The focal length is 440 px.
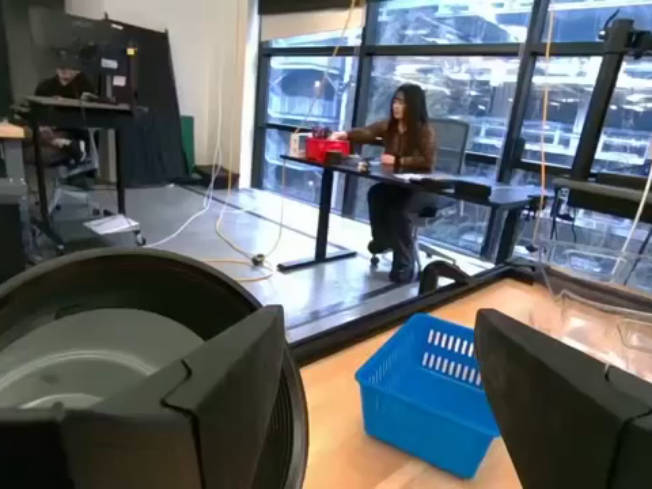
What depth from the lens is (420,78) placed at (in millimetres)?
3853

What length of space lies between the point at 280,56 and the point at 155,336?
16.649 ft

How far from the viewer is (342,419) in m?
0.375

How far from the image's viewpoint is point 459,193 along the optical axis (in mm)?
2041

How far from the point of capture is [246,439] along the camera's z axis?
0.079 metres

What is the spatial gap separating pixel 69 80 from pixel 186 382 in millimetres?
3462

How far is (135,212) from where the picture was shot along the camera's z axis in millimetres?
4046

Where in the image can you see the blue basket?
(432, 394)

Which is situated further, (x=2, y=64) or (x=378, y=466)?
(x=2, y=64)

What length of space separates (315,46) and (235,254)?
2.501 meters

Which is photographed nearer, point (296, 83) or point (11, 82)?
point (11, 82)

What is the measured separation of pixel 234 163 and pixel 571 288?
15.655ft

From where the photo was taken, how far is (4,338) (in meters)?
0.139

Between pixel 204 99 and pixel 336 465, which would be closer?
pixel 336 465

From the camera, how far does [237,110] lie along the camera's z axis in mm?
5043

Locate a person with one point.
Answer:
(409, 140)

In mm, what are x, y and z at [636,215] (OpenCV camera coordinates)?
(727, -69, 1005)

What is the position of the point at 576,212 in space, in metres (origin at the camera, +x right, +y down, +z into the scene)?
(0.685, -0.087, 1.181)

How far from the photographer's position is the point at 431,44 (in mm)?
3755
